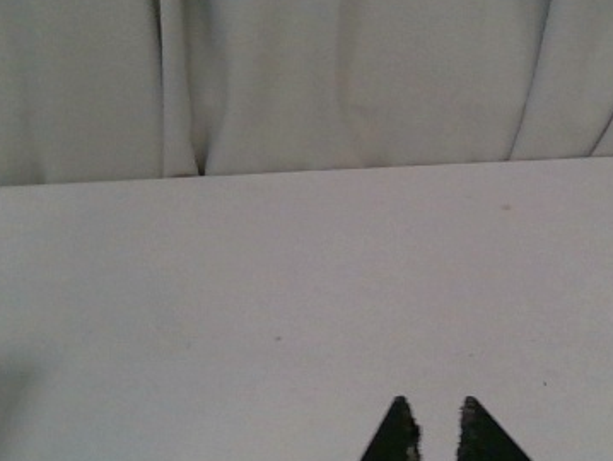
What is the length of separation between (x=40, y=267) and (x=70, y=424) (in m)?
0.172

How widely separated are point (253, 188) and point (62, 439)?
303 millimetres

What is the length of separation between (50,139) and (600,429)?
0.477m

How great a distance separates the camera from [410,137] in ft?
2.026

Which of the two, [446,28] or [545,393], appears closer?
[545,393]

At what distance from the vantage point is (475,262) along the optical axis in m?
0.484

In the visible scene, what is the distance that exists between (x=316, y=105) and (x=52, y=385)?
1.041ft

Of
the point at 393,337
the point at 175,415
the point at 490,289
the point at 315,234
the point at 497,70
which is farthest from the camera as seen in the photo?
the point at 497,70

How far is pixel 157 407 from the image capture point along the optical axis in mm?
365

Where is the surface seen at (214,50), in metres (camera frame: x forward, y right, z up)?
(0.558, -0.073, 0.144)

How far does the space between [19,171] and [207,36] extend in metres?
0.209

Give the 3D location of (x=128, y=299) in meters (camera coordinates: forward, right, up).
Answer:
(0.458, -0.116, -0.046)

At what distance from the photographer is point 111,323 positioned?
0.436 m

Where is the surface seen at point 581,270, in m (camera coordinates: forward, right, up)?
(0.472, 0.197, -0.029)

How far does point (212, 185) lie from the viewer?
2.010 feet

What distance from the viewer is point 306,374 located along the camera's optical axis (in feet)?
1.258

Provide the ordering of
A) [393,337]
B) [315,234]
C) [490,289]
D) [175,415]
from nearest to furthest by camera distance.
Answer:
[175,415] → [393,337] → [490,289] → [315,234]

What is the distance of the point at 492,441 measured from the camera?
0.084m

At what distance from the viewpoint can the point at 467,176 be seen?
2.007ft

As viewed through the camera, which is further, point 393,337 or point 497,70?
point 497,70

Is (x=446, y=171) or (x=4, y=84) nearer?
(x=4, y=84)

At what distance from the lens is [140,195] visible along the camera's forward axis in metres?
0.598

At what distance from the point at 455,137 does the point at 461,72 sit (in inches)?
2.52
